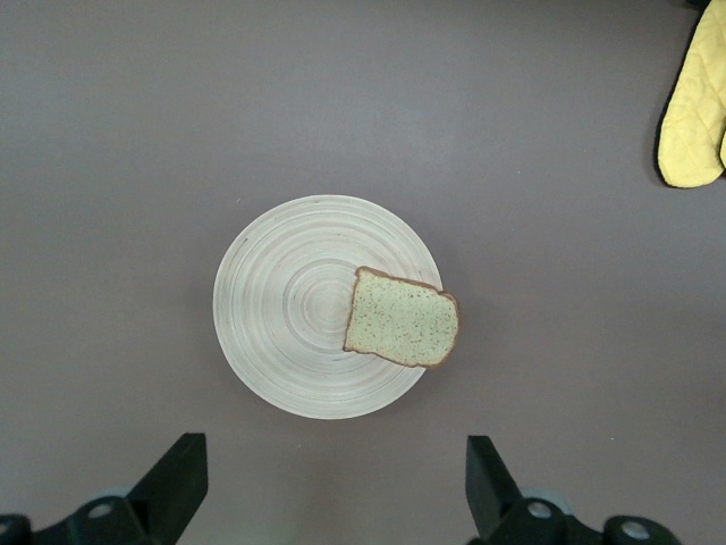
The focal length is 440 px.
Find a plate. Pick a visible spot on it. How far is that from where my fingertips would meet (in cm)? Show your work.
Where the fingertips would meet: pixel (339, 443), depth: about 16.4 cm
Plate: pixel (286, 275), depth: about 58.6 cm
Forward = object depth - fingertip depth = 58.6 - 16.4 = 42.2 cm
Right of the fingertips: about -9.6 cm
Down from the fingertips: about -6.5 cm
Distance = sqrt(forward^2 + right^2 + down^2) = sqrt(42.2^2 + (-9.6)^2 + (-6.5)^2) = 43.8 cm
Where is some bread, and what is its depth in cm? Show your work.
Pixel: (404, 320)
Opposite edges: (351, 307), (456, 334)
Apparent span = sqrt((456 - 351)^2 + (334 - 307)^2) = 108 px
Actual span: about 13.8 cm
Distance = focal length * actual span / apparent span = 440 * 13.8 / 108 = 56.2 cm
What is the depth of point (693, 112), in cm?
55.0
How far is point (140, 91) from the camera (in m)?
0.560
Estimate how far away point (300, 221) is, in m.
0.560
